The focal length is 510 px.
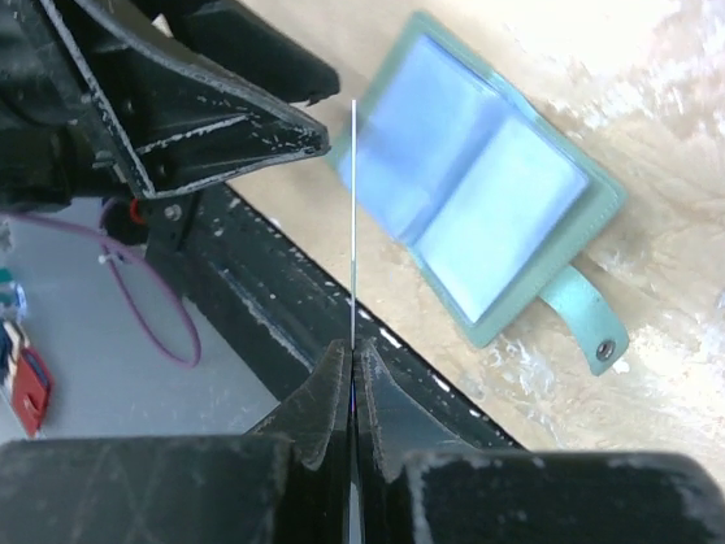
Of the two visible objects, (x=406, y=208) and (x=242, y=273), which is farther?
(x=242, y=273)

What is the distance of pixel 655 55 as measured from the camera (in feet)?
0.717

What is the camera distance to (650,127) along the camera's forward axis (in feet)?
0.732

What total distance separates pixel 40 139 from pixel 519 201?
339mm

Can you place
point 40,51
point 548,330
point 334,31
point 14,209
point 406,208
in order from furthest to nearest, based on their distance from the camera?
point 14,209
point 334,31
point 406,208
point 548,330
point 40,51

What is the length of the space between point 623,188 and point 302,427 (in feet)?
0.596

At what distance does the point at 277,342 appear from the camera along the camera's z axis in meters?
0.379

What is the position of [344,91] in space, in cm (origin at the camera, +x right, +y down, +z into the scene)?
(-1.1, -11.2, 32.1)

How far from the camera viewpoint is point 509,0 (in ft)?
0.830

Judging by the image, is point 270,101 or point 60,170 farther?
point 60,170

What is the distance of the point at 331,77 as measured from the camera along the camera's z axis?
262 mm

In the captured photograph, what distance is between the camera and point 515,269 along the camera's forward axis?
0.792ft

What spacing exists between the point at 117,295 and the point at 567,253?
45.5 cm

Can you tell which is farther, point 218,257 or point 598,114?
point 218,257

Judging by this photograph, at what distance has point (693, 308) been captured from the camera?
0.725 feet

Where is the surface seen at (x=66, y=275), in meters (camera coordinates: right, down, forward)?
(-0.346, 0.005, 0.591)

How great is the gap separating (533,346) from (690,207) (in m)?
0.097

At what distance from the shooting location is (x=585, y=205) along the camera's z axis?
0.708 feet

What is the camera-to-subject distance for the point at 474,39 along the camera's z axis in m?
0.266

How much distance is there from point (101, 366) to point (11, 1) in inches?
18.40

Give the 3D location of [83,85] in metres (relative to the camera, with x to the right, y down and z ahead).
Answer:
(-0.106, -0.071, 0.194)

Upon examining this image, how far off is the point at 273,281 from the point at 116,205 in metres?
0.220

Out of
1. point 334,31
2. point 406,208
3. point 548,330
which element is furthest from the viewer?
point 334,31
